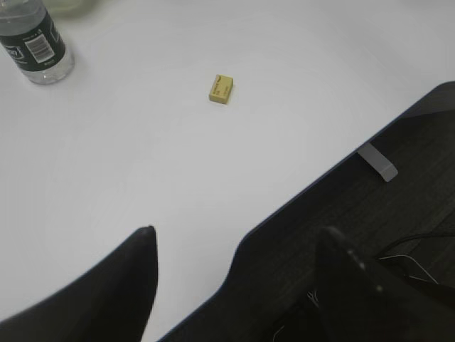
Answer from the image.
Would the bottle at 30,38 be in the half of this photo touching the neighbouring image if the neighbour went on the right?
no
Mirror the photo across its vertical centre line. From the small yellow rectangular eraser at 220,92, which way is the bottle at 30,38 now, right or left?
right
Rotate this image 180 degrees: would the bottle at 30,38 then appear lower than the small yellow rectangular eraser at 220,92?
yes
